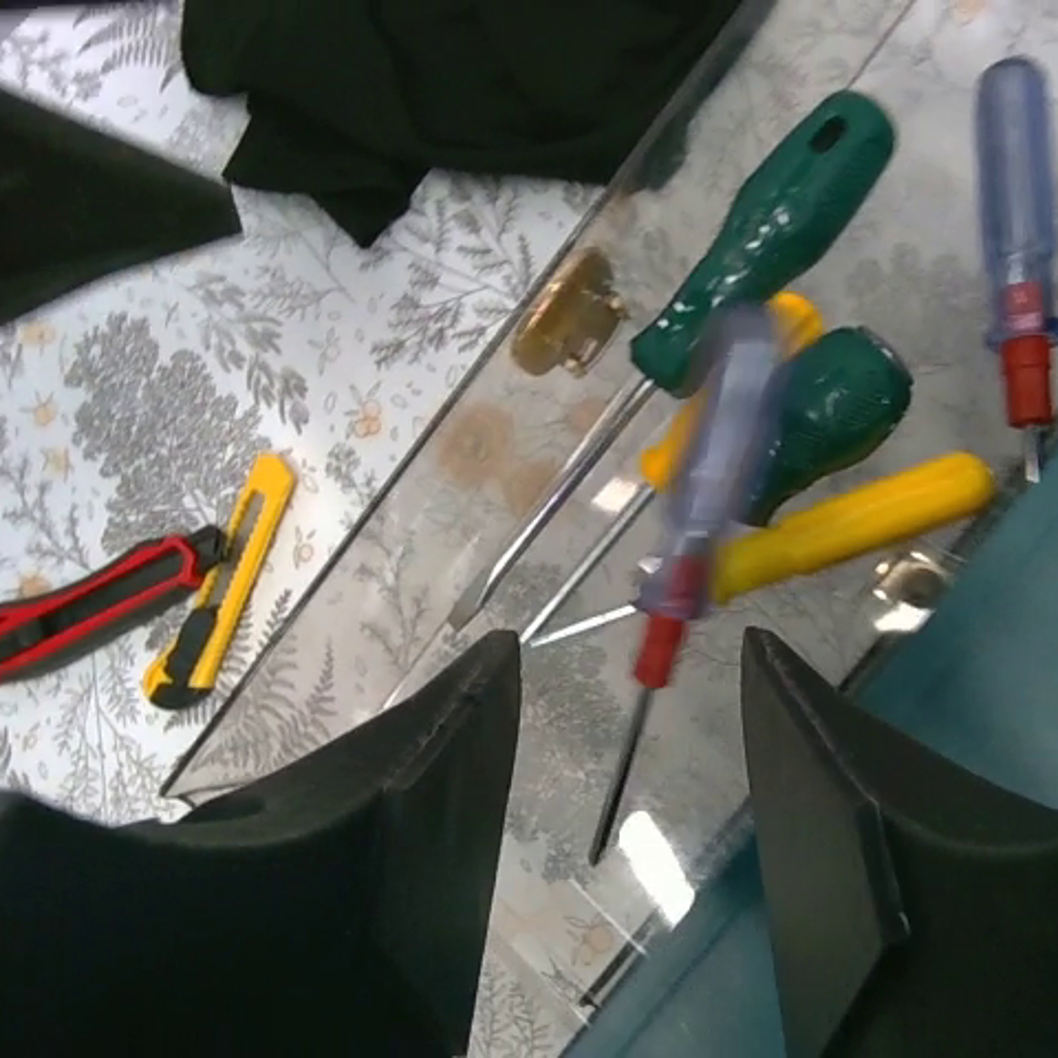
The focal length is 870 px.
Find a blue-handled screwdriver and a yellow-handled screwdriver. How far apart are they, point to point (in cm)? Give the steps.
Blue-handled screwdriver: at (1017, 232), depth: about 23.1 cm
Yellow-handled screwdriver: at (942, 490), depth: about 22.6 cm
Gap across the image: about 7.3 cm
Depth gap = 23.1 - 22.6 = 0.5 cm
Total distance = sqrt(gap across the image^2 + depth gap^2) = sqrt(7.3^2 + 0.5^2) = 7.3 cm
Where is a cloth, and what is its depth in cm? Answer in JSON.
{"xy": [375, 93], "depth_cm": 37.5}
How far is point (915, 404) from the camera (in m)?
0.331
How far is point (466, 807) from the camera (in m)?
0.100
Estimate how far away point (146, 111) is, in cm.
45.3
